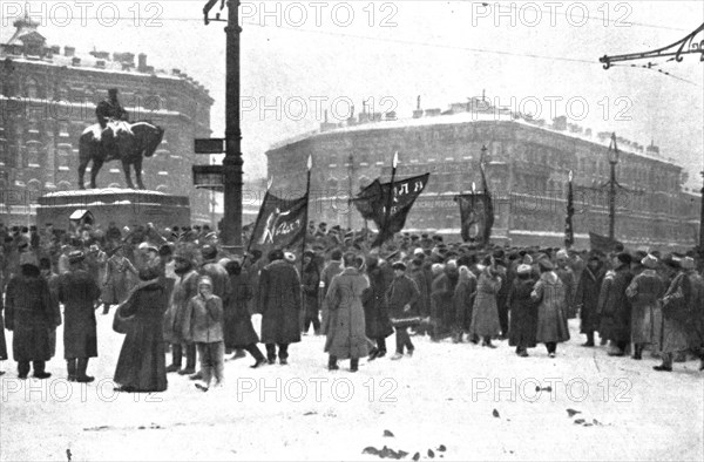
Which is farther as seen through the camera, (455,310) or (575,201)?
(575,201)

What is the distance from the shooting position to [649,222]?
77.0 m

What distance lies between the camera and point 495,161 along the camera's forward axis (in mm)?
61406

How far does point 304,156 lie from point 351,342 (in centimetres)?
5857

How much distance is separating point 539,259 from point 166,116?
53.6m

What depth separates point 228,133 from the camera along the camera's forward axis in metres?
12.3

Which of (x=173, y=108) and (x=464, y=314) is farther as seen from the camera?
(x=173, y=108)

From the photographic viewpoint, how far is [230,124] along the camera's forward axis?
1226cm

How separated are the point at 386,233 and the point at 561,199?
56.0m

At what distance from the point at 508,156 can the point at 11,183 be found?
35372mm

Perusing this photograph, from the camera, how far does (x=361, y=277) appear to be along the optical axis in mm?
10906

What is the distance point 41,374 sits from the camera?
9984 mm

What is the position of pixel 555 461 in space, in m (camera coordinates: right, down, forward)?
(1.72, 1.95, 6.94)

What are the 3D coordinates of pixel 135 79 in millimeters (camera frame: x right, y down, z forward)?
(-16386, -11501, 62062)

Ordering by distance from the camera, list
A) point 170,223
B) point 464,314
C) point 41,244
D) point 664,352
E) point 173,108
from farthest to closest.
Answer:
1. point 173,108
2. point 170,223
3. point 41,244
4. point 464,314
5. point 664,352

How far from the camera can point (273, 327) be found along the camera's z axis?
11008mm

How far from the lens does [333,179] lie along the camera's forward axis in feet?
218

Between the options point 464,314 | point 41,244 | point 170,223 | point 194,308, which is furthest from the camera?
point 170,223

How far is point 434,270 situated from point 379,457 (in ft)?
26.2

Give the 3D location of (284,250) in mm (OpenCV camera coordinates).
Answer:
(-989, 284, 12016)

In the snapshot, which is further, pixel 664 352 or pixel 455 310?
pixel 455 310

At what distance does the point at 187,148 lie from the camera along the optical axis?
66375 millimetres

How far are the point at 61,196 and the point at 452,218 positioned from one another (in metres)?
38.6
